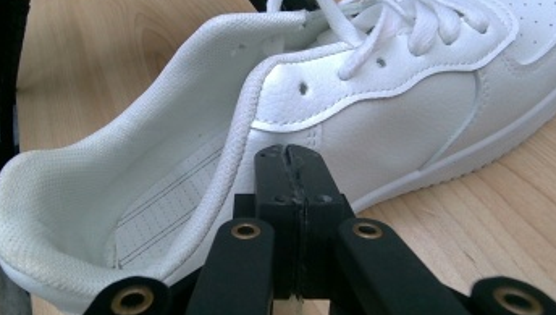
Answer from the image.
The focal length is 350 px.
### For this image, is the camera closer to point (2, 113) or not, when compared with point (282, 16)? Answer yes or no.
No

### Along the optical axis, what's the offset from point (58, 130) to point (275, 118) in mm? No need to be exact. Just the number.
-148

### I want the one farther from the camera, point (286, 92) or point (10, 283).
point (10, 283)

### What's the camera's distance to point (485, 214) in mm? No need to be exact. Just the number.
168

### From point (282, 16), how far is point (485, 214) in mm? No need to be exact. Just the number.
129

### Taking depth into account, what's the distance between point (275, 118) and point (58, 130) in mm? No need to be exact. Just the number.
222

